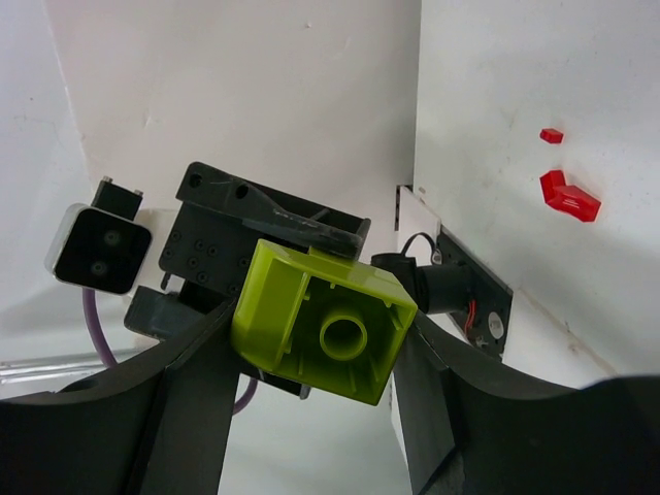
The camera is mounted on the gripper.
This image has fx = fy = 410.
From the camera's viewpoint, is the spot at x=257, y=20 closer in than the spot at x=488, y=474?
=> No
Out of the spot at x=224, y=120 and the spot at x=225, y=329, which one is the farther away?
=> spot at x=224, y=120
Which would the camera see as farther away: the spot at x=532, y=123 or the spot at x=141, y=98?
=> spot at x=141, y=98
